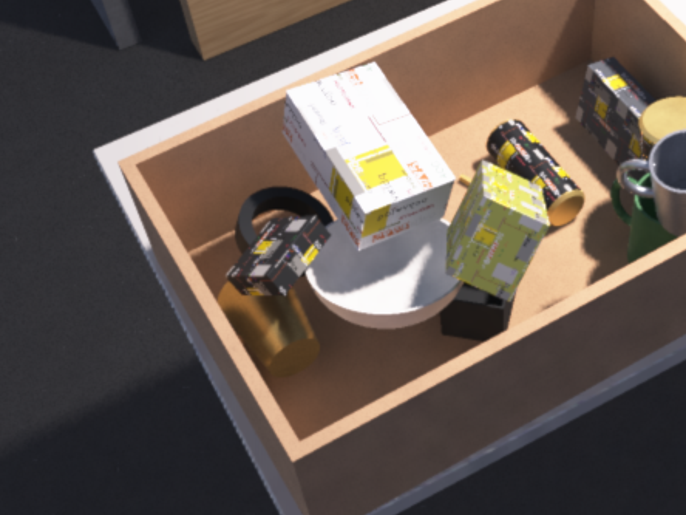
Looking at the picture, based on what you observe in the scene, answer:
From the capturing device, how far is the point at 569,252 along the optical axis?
1378 mm

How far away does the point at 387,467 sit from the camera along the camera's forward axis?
1177 millimetres

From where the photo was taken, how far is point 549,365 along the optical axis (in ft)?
3.917

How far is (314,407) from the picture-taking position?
1.300m

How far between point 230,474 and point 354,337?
0.810 metres

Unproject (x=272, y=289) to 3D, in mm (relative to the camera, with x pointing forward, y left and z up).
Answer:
(1220, 68, -31)

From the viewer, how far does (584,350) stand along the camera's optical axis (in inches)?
47.59

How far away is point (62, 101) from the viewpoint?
2.628 metres

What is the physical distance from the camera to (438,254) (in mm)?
1308

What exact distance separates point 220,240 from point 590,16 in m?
0.515

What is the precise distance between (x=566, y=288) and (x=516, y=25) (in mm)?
314

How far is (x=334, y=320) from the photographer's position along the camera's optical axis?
4.462 feet

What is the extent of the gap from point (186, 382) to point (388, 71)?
97.0cm

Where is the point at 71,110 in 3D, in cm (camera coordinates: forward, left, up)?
(261.0, 55.1, 29.9)
